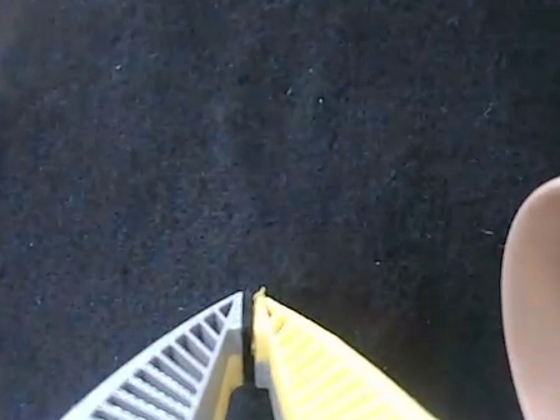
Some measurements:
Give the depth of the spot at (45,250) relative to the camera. Approx. 15 cm.
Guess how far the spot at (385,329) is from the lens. Approx. 14 cm.
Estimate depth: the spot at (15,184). Approx. 15 cm.
